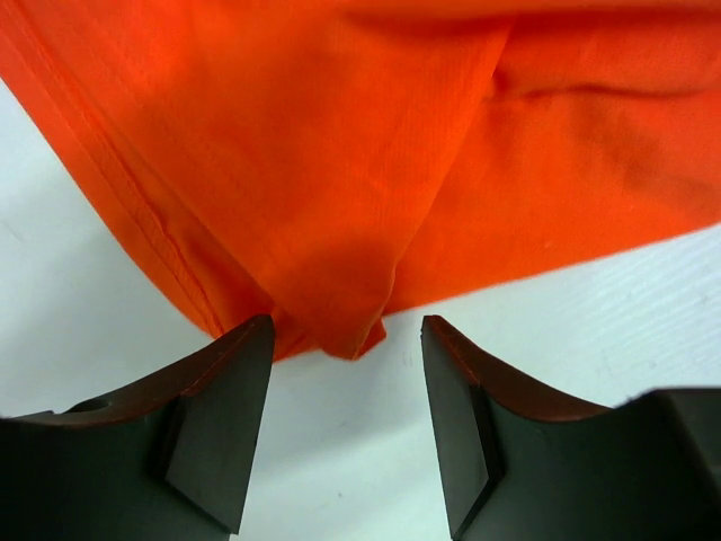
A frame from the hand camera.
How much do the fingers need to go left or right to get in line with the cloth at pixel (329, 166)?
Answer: Left by 5 mm
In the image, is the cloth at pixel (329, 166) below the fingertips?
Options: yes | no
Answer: no
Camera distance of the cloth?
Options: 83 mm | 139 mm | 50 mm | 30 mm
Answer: 139 mm
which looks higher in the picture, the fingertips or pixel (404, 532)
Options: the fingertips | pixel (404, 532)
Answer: the fingertips
